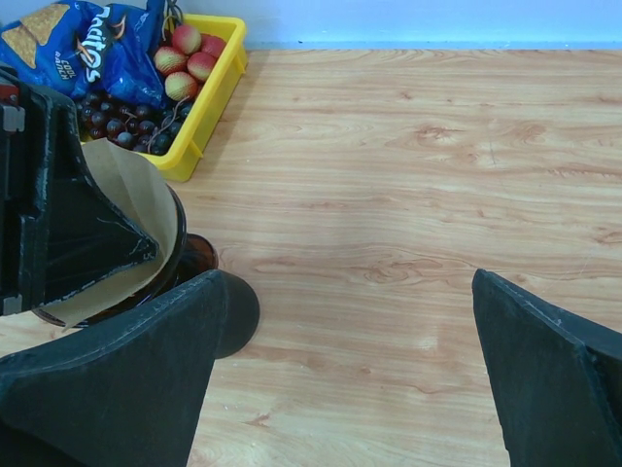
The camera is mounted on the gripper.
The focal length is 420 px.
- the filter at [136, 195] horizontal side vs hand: left
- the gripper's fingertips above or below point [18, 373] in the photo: above
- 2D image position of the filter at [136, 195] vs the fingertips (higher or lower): higher
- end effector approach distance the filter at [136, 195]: 10.6 cm
